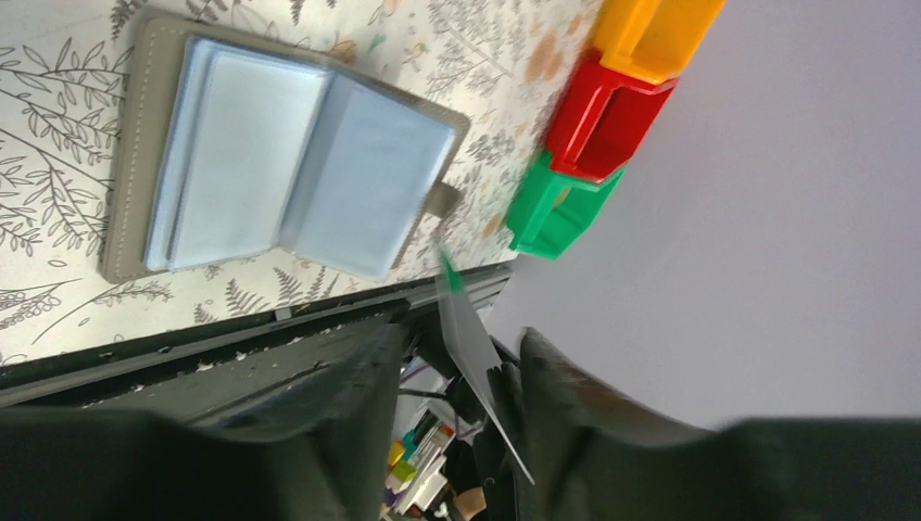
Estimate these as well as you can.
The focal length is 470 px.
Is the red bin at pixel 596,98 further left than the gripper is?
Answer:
No.
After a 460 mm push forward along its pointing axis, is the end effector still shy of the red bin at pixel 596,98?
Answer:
No.
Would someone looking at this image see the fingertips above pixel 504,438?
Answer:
Yes.
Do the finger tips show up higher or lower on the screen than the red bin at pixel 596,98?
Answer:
Lower.
